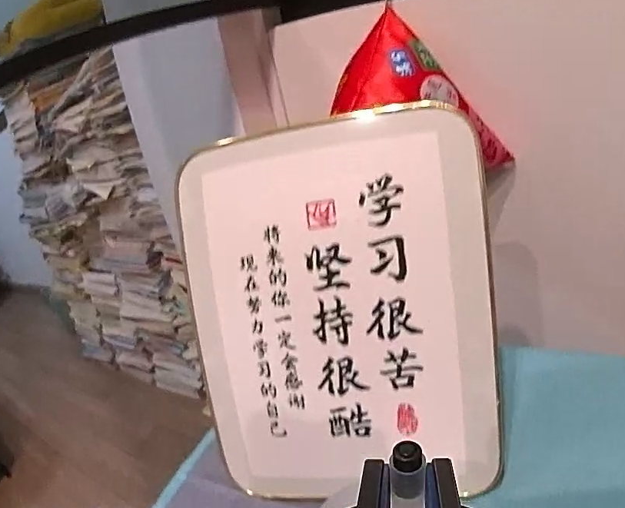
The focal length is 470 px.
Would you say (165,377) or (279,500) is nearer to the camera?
(279,500)

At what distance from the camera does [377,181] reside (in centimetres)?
26.9

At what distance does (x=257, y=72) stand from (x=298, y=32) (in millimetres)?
77

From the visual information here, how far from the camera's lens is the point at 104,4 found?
0.61 m

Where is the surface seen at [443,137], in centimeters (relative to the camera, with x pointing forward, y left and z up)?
(25.6, -7.1, 6.8)

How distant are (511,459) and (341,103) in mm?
351

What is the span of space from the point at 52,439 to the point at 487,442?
1499mm

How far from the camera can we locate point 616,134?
1.339 feet

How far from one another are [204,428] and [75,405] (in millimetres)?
595

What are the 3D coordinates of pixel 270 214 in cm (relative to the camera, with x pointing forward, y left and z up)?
(29.0, 2.6, 2.4)

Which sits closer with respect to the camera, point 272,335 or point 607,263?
point 272,335

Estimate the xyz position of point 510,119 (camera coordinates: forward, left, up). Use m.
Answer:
(0.468, -0.204, 0.153)

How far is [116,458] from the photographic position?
1144mm

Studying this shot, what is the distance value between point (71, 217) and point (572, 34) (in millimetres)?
1202

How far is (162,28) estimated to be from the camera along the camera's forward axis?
17.39 inches

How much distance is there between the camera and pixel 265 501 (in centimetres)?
30.4

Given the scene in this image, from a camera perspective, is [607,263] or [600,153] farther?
[607,263]

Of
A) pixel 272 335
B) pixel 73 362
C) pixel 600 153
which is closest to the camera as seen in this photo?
pixel 272 335

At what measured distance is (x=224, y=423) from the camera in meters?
0.31

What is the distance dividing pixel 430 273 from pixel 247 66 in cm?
43.7

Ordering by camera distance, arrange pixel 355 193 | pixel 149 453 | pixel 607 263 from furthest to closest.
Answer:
pixel 149 453 → pixel 607 263 → pixel 355 193

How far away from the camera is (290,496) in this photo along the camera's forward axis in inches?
11.75

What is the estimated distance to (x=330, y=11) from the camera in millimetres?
540
